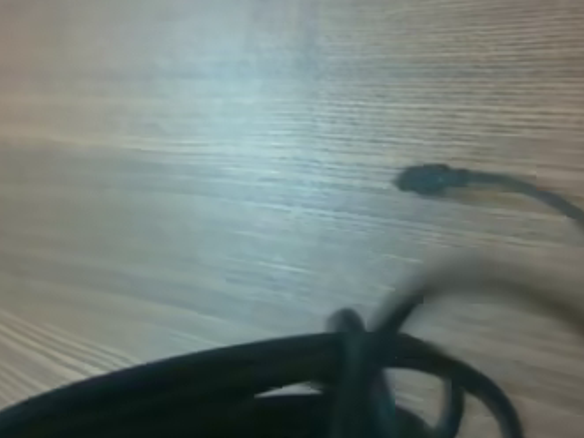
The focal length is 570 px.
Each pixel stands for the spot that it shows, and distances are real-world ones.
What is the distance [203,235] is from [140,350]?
81 millimetres

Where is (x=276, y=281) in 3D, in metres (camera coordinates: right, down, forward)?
(-0.009, 0.032, 0.295)

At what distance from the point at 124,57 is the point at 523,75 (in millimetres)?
233

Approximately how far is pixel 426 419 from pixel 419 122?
0.133 meters

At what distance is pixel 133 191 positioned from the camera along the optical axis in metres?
0.345

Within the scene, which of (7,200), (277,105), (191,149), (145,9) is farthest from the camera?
(7,200)

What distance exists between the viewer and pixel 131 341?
0.338m

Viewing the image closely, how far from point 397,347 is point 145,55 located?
0.743ft

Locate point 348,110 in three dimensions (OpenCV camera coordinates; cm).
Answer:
(2.7, -5.3, 28.3)

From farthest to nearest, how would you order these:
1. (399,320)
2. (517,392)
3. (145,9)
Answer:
(145,9) → (399,320) → (517,392)

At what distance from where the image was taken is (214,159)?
12.52 inches

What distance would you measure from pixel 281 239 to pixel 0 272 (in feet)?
0.764

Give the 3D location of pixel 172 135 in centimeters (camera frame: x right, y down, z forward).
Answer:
(-7.1, -4.9, 33.4)

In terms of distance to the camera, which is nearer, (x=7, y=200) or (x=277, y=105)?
(x=277, y=105)

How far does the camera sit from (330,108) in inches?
11.30

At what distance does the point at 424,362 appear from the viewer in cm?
25.8

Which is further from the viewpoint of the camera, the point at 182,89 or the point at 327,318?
the point at 182,89

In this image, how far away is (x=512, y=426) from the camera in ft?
0.787

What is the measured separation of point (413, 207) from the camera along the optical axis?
26.5 centimetres

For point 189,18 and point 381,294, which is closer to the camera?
point 381,294

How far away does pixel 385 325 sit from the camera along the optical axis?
0.877ft

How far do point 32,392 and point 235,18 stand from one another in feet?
0.911

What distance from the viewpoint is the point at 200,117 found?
1.065 ft
